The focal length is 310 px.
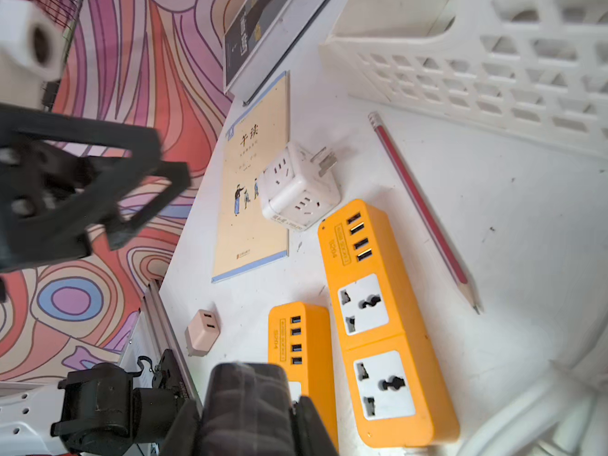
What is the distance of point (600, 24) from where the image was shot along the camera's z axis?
118 mm

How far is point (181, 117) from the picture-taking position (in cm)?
58.8

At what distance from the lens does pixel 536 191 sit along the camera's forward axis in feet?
0.69

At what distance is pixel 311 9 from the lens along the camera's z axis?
44.2 centimetres

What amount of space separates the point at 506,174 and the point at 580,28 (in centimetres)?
11.3

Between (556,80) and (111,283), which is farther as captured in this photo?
(111,283)

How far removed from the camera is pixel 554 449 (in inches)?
5.85

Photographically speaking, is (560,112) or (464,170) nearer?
(560,112)

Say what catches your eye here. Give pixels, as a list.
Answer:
- notebook (253, 194)

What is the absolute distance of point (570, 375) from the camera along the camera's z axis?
15.4 cm

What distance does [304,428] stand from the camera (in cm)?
7.9

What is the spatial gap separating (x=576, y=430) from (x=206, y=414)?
0.522 ft

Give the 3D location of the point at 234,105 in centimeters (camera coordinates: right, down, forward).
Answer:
(-13.5, -21.2, 57.0)

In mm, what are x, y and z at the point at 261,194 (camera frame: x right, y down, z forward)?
(-46, -31, 313)

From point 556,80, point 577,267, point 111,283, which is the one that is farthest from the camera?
point 111,283

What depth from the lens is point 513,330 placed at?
0.641 feet

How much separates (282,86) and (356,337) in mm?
356

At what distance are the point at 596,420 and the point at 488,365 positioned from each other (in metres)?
0.05
